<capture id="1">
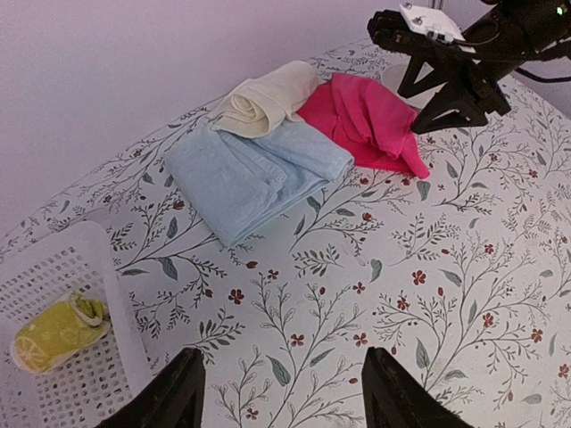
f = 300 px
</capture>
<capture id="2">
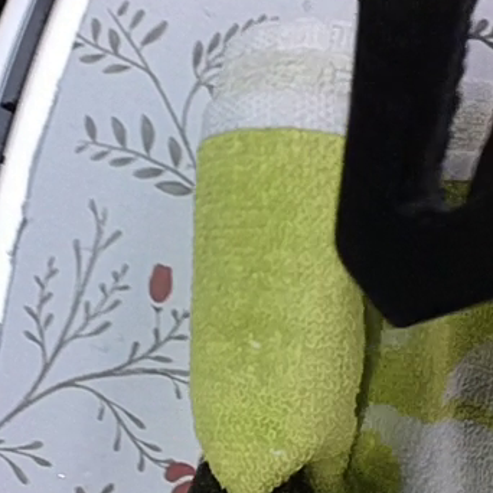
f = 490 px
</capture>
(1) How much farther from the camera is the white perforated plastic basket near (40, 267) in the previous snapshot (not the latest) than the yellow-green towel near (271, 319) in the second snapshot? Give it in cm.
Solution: 17.5cm
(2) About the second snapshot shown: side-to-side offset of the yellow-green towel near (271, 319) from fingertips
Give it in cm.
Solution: 0.3cm right
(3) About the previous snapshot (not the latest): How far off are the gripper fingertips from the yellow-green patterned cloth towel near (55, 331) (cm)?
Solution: Around 28.1cm
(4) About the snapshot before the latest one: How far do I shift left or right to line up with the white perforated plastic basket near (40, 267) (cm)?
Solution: 25.9cm left
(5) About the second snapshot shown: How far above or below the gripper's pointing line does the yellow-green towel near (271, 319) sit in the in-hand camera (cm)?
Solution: 4.2cm up
